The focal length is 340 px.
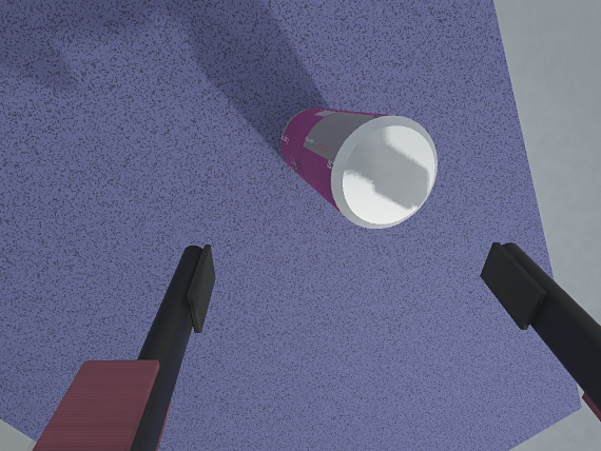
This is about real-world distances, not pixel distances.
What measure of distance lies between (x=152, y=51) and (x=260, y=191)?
124mm

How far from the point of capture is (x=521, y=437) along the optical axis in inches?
19.83

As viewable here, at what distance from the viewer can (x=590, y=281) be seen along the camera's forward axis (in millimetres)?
1785

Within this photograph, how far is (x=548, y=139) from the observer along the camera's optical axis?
1.42 metres

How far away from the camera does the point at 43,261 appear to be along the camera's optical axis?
0.850ft

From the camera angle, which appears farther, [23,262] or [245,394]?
[245,394]

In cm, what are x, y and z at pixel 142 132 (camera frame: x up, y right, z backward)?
(6.8, -11.6, -24.5)

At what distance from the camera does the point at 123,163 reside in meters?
0.25

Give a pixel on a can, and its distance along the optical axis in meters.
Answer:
(363, 162), 0.150 meters

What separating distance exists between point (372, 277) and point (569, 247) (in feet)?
5.90

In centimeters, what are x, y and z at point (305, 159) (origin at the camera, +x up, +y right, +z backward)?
(3.8, 0.3, -19.6)

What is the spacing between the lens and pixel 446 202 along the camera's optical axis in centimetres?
32.9

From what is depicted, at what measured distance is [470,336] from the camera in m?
0.40

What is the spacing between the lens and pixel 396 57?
0.27m

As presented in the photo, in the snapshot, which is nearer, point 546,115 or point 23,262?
point 23,262

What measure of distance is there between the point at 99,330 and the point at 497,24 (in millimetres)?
420

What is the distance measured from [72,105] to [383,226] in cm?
22.3

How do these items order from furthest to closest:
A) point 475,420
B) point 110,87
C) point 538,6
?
point 538,6
point 475,420
point 110,87
